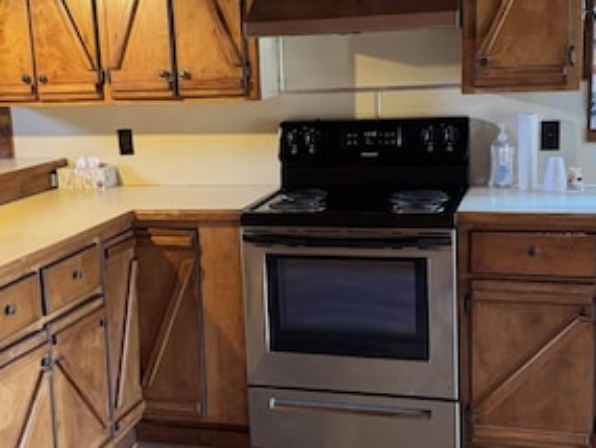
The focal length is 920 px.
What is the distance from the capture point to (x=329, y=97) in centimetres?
374

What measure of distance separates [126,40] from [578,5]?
5.54 ft

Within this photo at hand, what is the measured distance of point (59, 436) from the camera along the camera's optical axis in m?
2.94

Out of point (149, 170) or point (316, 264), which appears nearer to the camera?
point (316, 264)

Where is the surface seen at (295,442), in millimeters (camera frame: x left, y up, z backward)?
(10, -813, -3419)

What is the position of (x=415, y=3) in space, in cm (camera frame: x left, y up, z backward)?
(-41, 78, -325)

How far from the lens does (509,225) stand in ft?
10.3

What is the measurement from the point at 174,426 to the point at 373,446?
795mm

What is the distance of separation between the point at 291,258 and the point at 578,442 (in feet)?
3.83

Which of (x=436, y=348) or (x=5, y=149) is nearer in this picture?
(x=436, y=348)

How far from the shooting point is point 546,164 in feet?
11.7

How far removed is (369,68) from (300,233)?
85 cm

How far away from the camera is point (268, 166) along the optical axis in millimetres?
3858

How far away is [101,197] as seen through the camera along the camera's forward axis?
3.71 metres

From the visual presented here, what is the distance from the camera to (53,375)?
2877 mm

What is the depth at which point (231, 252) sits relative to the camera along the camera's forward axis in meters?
3.38

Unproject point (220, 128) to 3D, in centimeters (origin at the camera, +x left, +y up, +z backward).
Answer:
(33, 41, -389)

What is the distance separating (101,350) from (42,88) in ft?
3.85

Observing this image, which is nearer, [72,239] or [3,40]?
[72,239]

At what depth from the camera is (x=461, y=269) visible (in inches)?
125

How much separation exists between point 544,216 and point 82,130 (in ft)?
6.77
